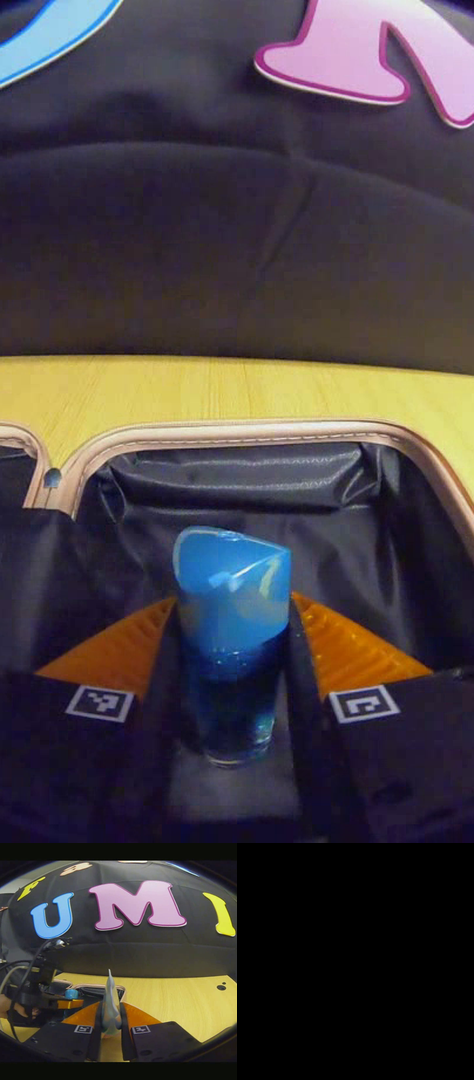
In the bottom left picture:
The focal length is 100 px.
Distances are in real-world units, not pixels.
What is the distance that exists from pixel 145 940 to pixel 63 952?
17.91 inches

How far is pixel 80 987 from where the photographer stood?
15.18 inches

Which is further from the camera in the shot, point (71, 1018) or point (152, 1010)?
point (152, 1010)

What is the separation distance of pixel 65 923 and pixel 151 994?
1.768 feet

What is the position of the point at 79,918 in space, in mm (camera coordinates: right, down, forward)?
(-171, -228, 388)

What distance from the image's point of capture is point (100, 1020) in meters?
0.083

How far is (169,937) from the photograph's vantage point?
351 millimetres

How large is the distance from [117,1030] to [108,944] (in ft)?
1.302

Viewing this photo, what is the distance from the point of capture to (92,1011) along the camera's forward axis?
0.102m

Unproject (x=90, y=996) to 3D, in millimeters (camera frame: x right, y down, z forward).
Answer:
(-110, 156, 365)

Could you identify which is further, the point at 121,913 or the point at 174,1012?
the point at 121,913

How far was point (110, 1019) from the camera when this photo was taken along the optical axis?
8.1 cm

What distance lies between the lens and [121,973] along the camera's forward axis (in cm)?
51.9

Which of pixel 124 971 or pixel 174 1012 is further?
pixel 124 971

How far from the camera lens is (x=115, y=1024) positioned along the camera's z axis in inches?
3.03

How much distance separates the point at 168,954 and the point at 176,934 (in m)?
0.111

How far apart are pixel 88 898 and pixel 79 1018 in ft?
1.523

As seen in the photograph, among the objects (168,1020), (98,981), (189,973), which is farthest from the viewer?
(98,981)

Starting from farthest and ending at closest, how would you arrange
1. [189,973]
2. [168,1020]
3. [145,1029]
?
[189,973]
[168,1020]
[145,1029]

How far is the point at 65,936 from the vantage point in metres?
0.454

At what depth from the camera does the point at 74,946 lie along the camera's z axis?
0.481 metres

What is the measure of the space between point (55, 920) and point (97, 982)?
1.519 feet

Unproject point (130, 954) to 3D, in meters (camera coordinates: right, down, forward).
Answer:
(0.053, -0.036, 0.440)
